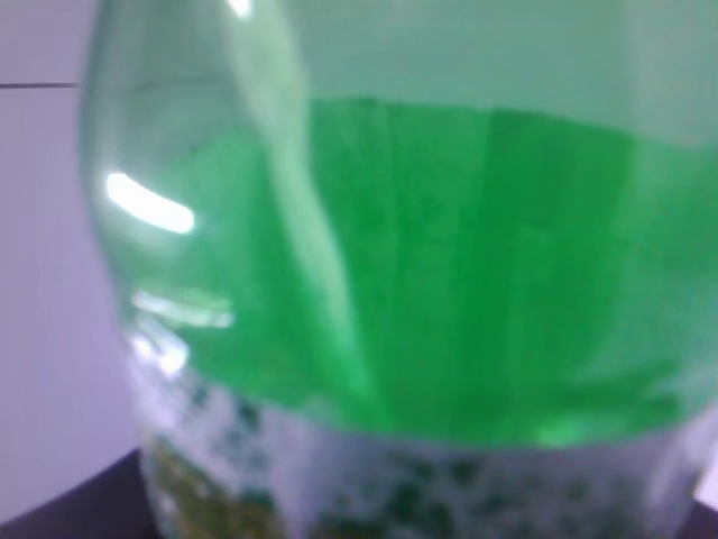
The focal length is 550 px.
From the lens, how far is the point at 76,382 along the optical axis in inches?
16.91

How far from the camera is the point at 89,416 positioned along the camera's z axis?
0.443 metres

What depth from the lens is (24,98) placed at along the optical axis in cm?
35.7

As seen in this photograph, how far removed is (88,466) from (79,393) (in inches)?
2.67

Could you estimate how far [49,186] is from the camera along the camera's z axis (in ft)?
1.247

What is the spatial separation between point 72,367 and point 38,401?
33 millimetres

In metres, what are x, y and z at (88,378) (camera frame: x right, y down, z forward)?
(-0.214, 0.097, 0.433)

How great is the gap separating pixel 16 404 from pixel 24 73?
0.235 meters

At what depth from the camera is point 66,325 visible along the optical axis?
1.354 feet

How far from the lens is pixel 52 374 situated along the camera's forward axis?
417 mm

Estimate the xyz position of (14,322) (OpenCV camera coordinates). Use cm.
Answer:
(-24.5, 4.8, 39.1)

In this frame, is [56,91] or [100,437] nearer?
[56,91]

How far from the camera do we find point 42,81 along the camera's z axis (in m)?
0.357

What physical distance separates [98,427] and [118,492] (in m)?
0.436

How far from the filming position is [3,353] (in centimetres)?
39.2
